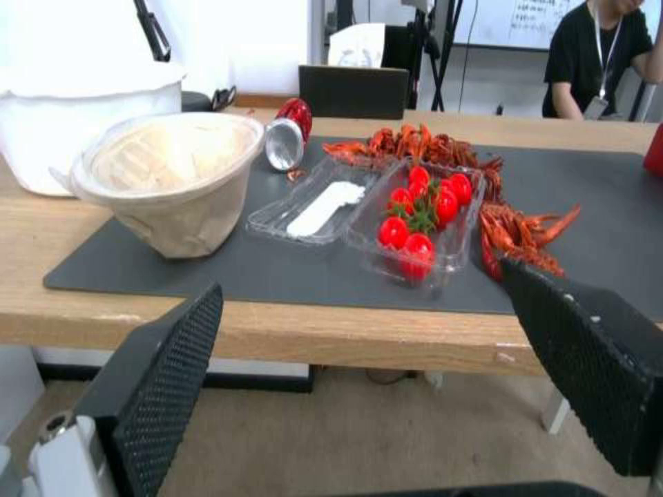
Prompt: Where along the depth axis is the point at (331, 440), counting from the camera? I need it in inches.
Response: 42.0 in

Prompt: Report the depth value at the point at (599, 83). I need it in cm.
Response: 171.7 cm

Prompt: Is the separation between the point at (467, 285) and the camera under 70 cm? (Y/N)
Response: Y

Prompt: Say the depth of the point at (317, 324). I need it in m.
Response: 0.253 m

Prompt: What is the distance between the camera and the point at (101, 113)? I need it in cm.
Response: 35.8 cm

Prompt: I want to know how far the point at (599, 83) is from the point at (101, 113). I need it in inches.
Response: 86.6 in

